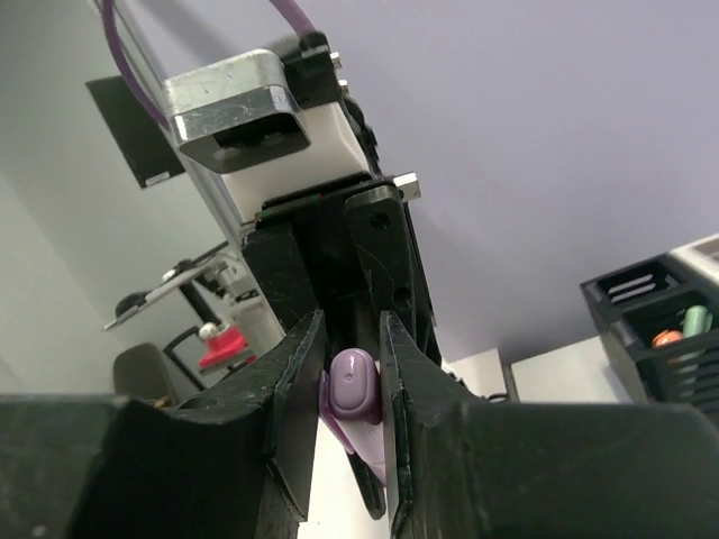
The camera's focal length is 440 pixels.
Please tell me the depth of pixel (49, 348) as seen from the camera.
A) 22 inches B) 95 inches C) 45 inches D) 10 inches
B)
How much more distant than pixel (128, 477) is pixel (401, 156)?
A) 14 inches B) 25 inches
B)
Compare the depth of pixel (437, 189) and pixel (100, 52). Which is farther?
A) pixel (437, 189) B) pixel (100, 52)
B)
Give me the depth of pixel (325, 302).
A) 7 inches B) 4 inches
A)
